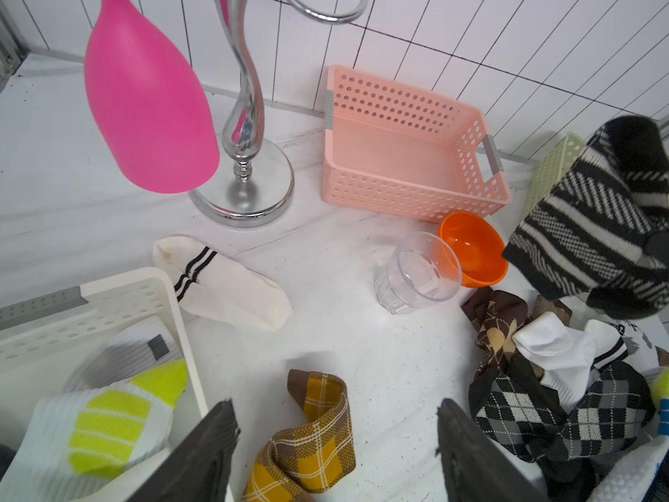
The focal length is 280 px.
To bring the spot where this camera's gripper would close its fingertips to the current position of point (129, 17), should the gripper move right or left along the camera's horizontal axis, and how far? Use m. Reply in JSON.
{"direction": "left", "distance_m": 0.110}

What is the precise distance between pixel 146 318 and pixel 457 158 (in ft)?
1.831

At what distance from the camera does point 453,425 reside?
0.268 feet

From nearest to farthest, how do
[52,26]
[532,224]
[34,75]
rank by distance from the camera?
1. [532,224]
2. [34,75]
3. [52,26]

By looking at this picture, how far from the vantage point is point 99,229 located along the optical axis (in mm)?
317

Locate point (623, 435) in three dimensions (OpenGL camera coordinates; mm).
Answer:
(356, -215, -358)

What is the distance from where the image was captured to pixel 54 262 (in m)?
0.289

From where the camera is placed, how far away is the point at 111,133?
0.615 feet

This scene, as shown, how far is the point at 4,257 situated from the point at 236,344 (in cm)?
25.0

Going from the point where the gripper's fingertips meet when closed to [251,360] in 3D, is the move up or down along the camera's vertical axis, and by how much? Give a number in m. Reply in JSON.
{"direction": "down", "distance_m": 0.064}

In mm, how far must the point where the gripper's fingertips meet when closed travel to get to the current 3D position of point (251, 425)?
238

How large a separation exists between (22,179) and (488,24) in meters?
0.660

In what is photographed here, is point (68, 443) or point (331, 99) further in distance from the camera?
point (331, 99)

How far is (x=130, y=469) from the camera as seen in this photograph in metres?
0.200

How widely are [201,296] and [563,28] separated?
2.111 ft

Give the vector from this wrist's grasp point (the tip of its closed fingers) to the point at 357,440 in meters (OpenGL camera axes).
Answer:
(0.028, -0.144, -0.214)

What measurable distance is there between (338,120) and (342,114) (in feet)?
0.049

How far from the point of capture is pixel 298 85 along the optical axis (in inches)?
19.83

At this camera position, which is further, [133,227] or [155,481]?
[133,227]

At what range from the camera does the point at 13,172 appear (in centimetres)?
31.4

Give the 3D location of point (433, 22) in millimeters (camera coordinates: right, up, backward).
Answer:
(150, 327, -437)

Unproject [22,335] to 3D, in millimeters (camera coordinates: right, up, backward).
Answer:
(-251, -63, -218)

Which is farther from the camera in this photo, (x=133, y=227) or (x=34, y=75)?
(x=34, y=75)

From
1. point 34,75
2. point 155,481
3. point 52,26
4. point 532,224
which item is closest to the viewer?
point 155,481

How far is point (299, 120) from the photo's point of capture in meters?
0.487

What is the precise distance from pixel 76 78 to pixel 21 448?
0.439 metres

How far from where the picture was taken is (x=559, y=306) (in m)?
0.463
